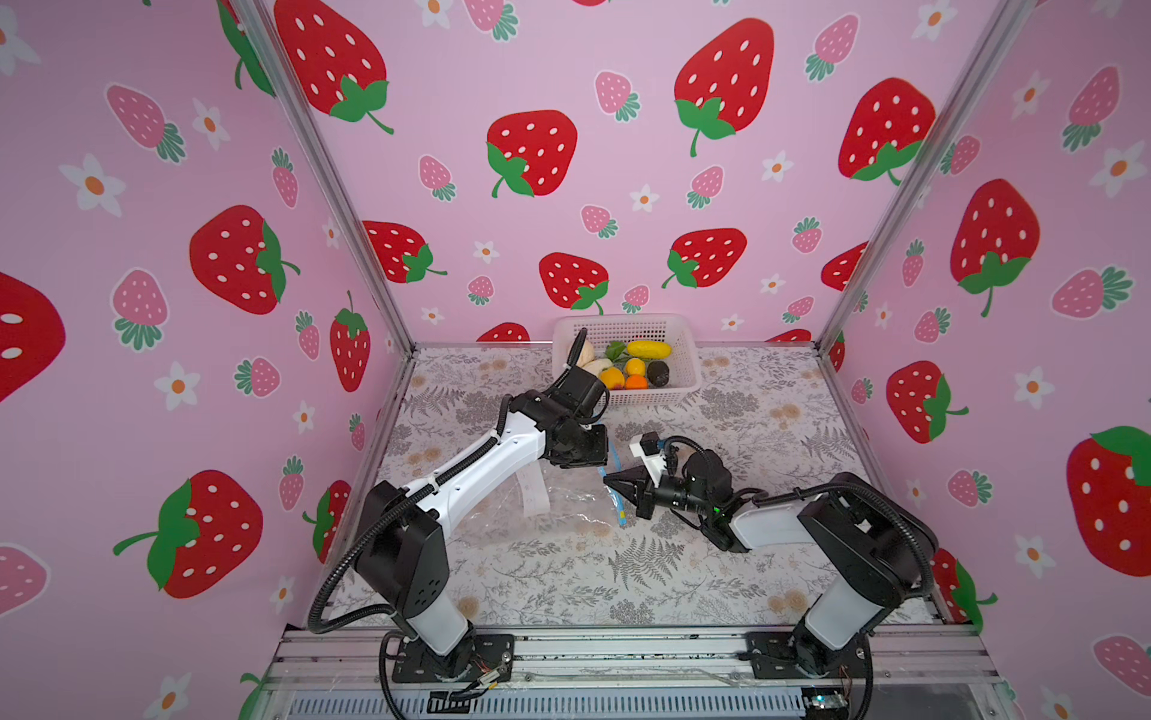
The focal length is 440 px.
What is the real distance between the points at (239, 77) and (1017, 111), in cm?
124.3
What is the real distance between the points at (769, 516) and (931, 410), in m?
0.53
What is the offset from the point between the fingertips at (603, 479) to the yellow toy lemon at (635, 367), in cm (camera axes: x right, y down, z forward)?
8.8, -22.5, 30.7
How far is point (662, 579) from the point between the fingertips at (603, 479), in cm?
22.9
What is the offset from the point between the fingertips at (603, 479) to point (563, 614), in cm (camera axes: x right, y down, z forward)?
-7.5, 24.4, -2.1
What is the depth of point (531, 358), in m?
1.22
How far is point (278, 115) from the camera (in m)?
0.78
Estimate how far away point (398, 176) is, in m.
0.92
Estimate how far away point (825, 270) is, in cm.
110.3
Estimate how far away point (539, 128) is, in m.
0.85
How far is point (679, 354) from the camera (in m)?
1.15
